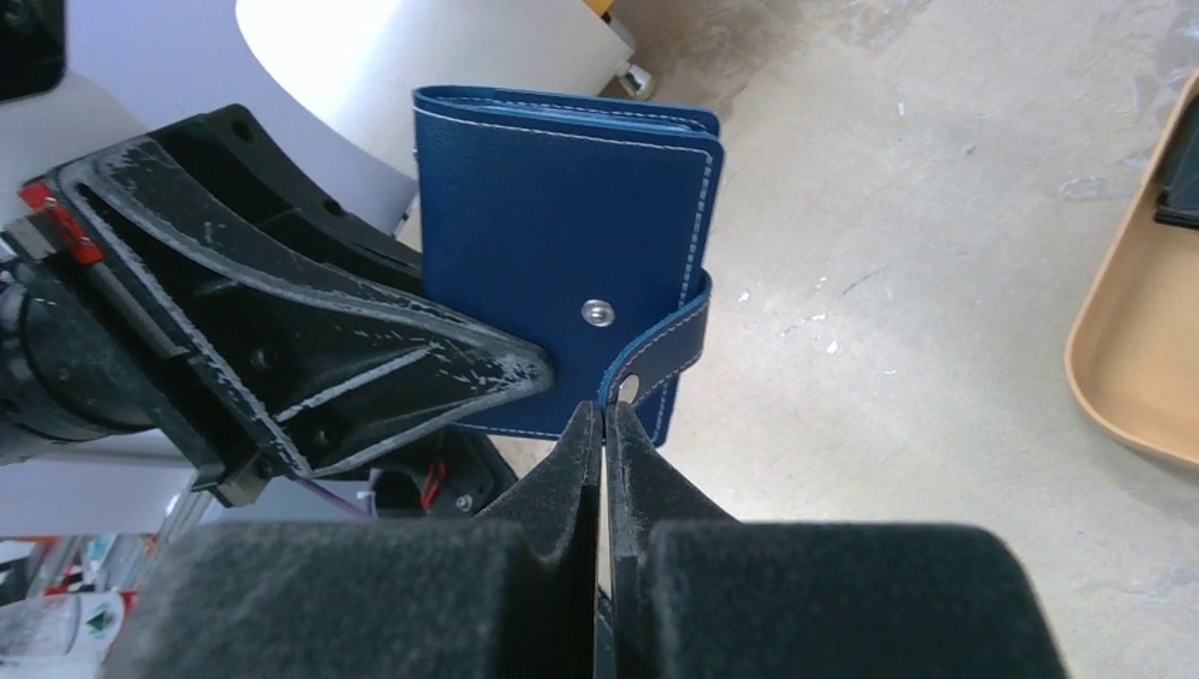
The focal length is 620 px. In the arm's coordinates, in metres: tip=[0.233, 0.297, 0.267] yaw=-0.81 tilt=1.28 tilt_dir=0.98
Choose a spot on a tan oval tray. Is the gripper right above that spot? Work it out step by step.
Tan oval tray: pixel (1134, 335)
Spot straight below the gripper: (876, 488)
Offset right in the image ≈ 0.127 m
Offset up in the image ≈ 0.063 m
Image right, in the arm's axes = (cos(yaw), sin(yaw)) = (cos(-0.81), sin(-0.81)) = (0.689, -0.724)
Image up, in the arm's axes = (-sin(yaw), cos(yaw)) = (0.724, 0.689)
Move = offset right * image right + offset up * image up = 0.127 * (0.689, -0.724) + 0.063 * (0.724, 0.689) = (0.133, -0.049) m
New position = tip + move = (0.233, 0.297) + (0.133, -0.049) = (0.366, 0.248) m
Distance to move = sqrt(0.133^2 + (-0.049)^2) = 0.142 m
Lined up (within 0.02 m)? 0.142 >= 0.02, so no
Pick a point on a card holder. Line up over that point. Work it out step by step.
Card holder: pixel (567, 180)
Spot straight below the gripper: (876, 488)
Offset right in the image ≈ 0.003 m
Offset up in the image ≈ 0.054 m
Image right, in the arm's axes = (cos(yaw), sin(yaw)) = (cos(-0.81), sin(-0.81)) = (0.689, -0.724)
Image up, in the arm's axes = (-sin(yaw), cos(yaw)) = (0.724, 0.689)
Move = offset right * image right + offset up * image up = 0.003 * (0.689, -0.724) + 0.054 * (0.724, 0.689) = (0.041, 0.035) m
New position = tip + move = (0.233, 0.297) + (0.041, 0.035) = (0.274, 0.332) m
Distance to move = sqrt(0.041^2 + 0.035^2) = 0.054 m
Lined up to begin with (within 0.02 m)? 0.054 >= 0.02, so no
